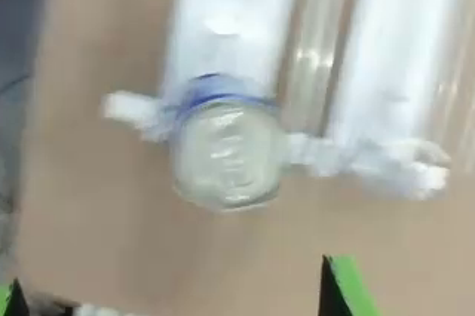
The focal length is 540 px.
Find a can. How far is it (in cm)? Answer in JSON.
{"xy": [229, 141], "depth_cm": 22.8}
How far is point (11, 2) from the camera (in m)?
1.283
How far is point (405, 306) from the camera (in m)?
0.397
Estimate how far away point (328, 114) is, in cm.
36.2
